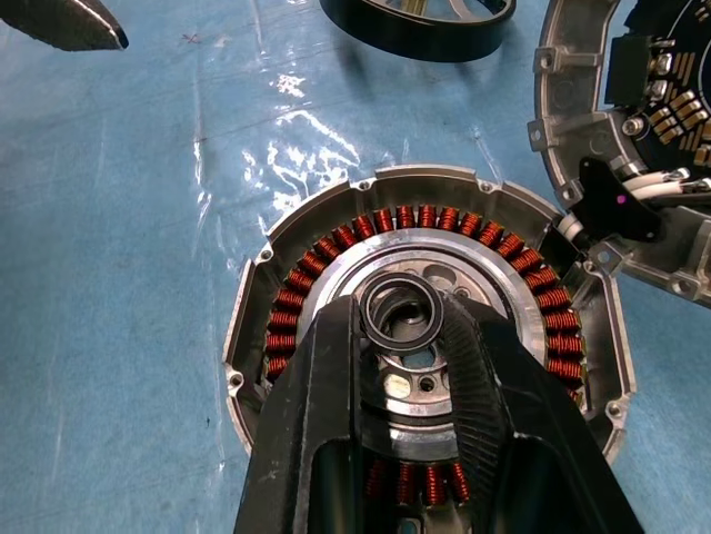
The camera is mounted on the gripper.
how far is it pixel [277, 320] to pixel [449, 461]
1. 14 millimeters
2. 33 millimeters
3. 21 millimeters
4. 52 millimeters
Answer: 4
I want to know how far pixel [449, 461] is from the camera.
1. 43 millimeters
2. 89 millimeters
3. 184 millimeters
Answer: 2
Pixel [492, 453] is how far from the camera?
1. 64 millimeters
2. 29 millimeters
3. 13 millimeters
4. 6 millimeters
Answer: 1
need distance pixel [533, 260] to pixel [154, 446]
1. 82 millimeters
2. 121 millimeters
Answer: 2
How much distance lies between pixel [492, 453] and pixel [689, 273], point to point?
1. 61 millimeters
2. 112 millimeters
Answer: 1
